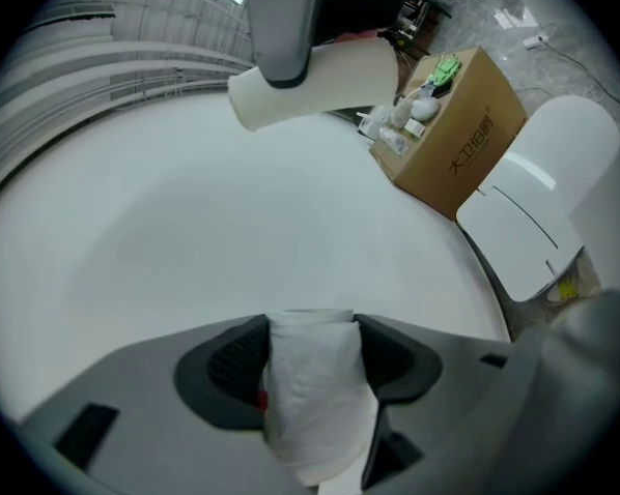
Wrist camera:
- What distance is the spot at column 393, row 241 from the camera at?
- About 36.3 cm from the camera.
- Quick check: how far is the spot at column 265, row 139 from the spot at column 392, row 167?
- Estimated: 60.7 cm.
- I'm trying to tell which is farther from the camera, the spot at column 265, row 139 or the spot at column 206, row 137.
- The spot at column 265, row 139 is further away.
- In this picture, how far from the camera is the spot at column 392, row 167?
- Depth: 66.9 cm.
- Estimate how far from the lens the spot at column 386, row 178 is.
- It's 67.5 cm away.
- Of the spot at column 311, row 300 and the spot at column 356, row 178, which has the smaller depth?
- That would be the spot at column 311, row 300.
